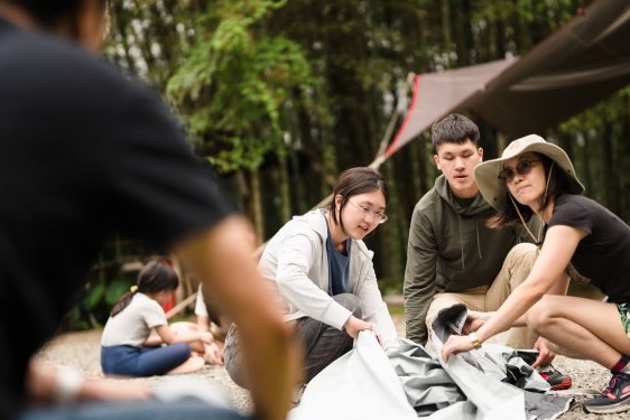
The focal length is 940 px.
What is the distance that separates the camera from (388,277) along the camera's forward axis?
10.3 metres

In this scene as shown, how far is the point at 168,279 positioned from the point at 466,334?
2.36 metres

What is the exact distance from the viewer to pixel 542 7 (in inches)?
363

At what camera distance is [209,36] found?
8838 millimetres

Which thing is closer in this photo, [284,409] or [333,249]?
[284,409]

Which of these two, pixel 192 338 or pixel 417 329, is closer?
pixel 417 329

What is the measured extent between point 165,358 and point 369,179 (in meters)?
2.40

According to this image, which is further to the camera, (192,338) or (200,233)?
(192,338)

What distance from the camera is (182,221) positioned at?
3.26ft

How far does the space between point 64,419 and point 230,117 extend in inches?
308

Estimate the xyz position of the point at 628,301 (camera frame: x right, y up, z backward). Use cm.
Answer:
(103, -30, -303)

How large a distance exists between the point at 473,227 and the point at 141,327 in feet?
7.03

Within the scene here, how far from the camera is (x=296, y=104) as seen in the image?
31.5 feet

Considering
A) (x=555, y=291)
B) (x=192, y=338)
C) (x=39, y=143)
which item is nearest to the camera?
(x=39, y=143)

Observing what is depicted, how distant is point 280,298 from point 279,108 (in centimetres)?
620

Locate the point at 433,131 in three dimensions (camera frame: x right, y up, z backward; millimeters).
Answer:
(496, 328, -3924)

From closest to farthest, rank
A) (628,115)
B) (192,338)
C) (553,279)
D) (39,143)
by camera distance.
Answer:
1. (39,143)
2. (553,279)
3. (192,338)
4. (628,115)

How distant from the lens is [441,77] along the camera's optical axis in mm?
7354

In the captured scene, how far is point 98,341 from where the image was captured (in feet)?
27.0

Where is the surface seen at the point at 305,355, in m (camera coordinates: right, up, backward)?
(-0.03, -0.50, -3.23)

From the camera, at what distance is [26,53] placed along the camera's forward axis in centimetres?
97

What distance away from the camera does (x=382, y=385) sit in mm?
2700

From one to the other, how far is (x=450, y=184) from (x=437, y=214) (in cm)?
13
